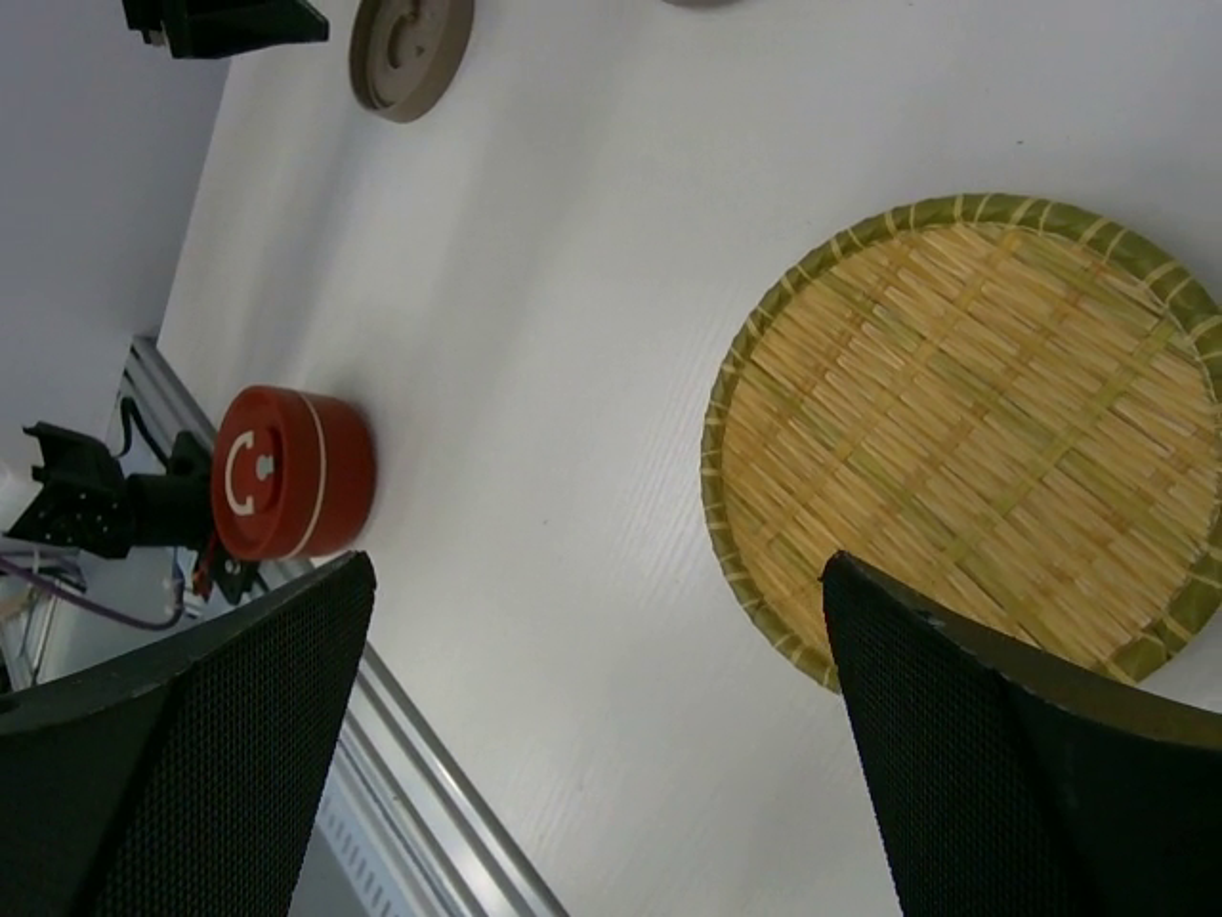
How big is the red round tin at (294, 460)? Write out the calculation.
True size ≈ 10.8 cm
Opposite edges: (294, 392), (294, 558)
Apparent size = 558 - 392 = 166 px
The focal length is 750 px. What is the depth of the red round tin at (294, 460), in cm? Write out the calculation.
Depth = focal length × true size / apparent size = 750 × 10.8 / 166 = 48.8 cm
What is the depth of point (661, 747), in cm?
33.8
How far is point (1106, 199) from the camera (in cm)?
23.8
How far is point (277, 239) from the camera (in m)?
0.621
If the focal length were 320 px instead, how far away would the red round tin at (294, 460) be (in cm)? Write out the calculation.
Depth = focal length × true size / apparent size = 320 × 10.8 / 166 = 20.8 cm
